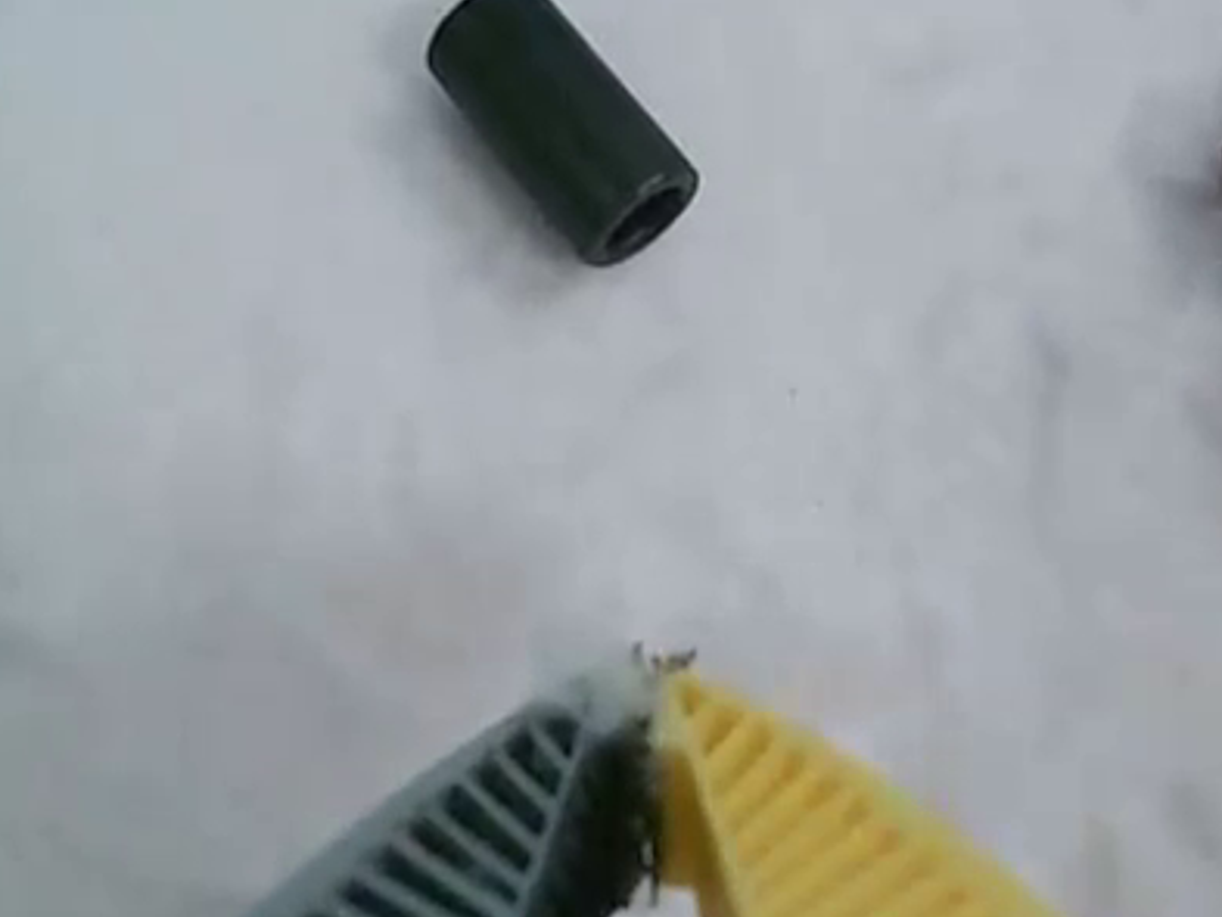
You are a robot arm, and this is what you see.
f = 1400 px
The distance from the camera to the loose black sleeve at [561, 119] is 0.175 meters.
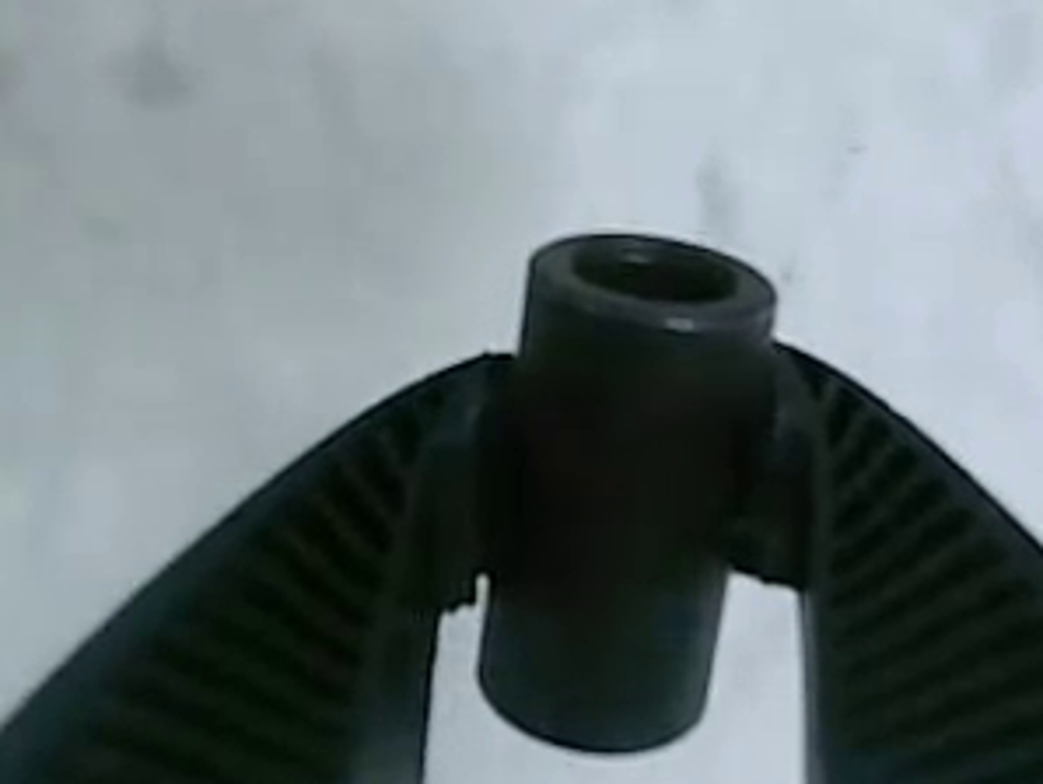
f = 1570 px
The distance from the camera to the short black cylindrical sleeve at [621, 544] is 0.118 meters.
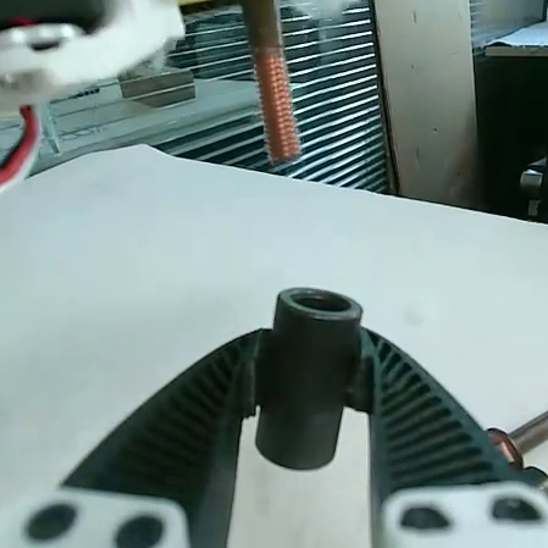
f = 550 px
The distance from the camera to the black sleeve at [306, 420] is 0.119 meters.
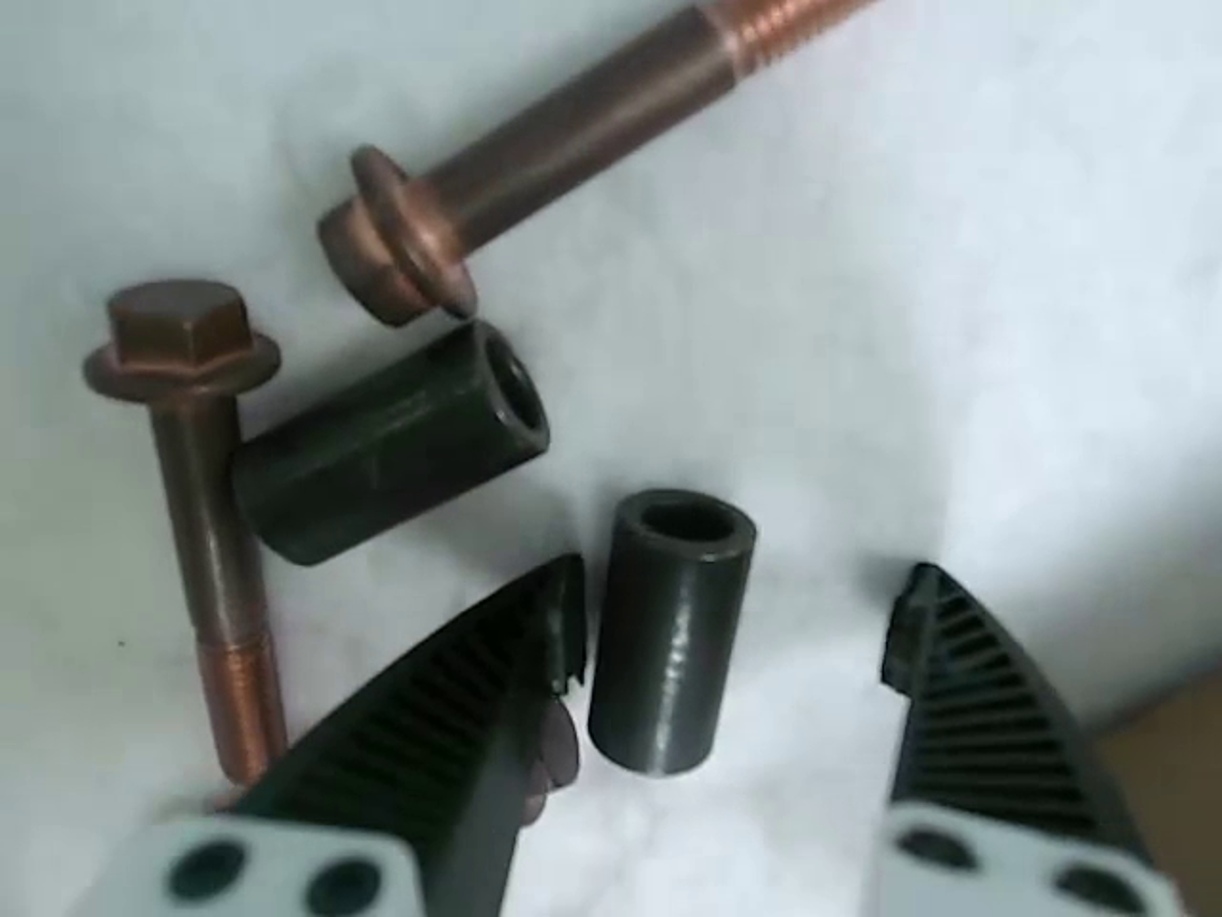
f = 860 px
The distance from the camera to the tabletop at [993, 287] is 0.101 meters.
